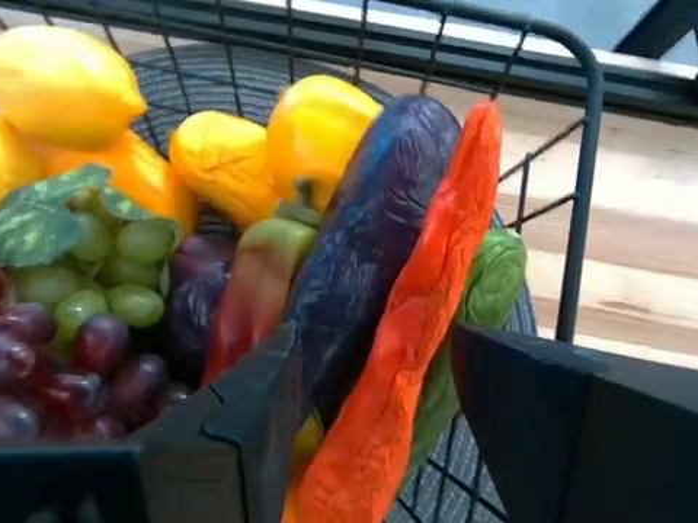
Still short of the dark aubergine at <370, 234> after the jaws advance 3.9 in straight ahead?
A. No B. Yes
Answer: A
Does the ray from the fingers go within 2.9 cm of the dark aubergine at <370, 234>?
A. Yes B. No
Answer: A
